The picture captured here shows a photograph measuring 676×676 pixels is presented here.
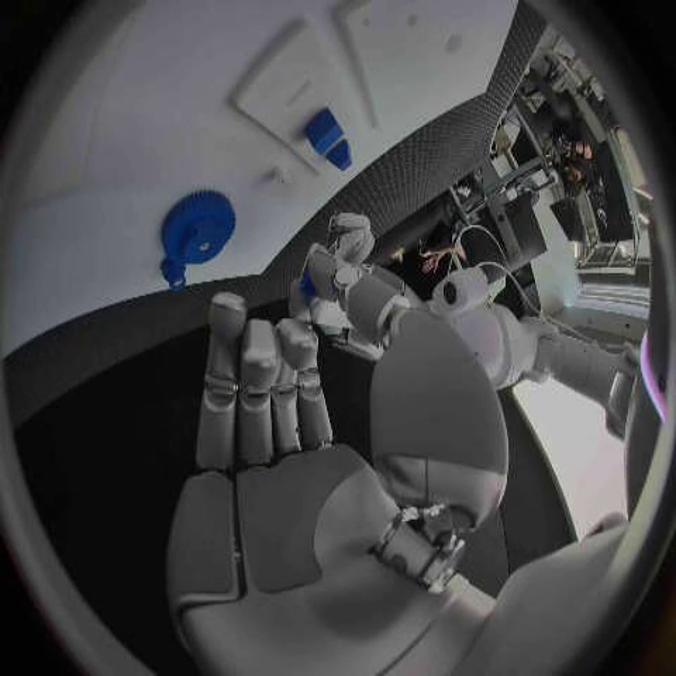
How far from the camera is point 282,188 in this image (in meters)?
0.154

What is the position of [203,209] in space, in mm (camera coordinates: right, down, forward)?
(-88, -71, 102)

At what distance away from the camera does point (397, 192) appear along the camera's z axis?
32.0 centimetres

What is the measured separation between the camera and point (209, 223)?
11.1 centimetres

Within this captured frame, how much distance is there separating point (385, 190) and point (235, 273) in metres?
0.270

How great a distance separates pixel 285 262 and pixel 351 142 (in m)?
0.216

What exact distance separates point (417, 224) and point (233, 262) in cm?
136.0

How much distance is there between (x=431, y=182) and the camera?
0.348 meters

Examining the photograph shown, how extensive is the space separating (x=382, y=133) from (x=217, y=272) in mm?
225

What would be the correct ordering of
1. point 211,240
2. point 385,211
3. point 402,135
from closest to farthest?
point 211,240
point 402,135
point 385,211

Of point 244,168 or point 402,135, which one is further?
point 402,135

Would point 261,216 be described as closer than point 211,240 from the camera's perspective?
No

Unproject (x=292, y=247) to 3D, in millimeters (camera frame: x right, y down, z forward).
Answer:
(-65, -118, 293)

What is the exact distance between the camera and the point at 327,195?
0.209 meters

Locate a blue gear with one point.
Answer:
[195,233]

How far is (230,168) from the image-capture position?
101 millimetres

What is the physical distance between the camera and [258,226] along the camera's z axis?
184 mm

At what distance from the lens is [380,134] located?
0.147m
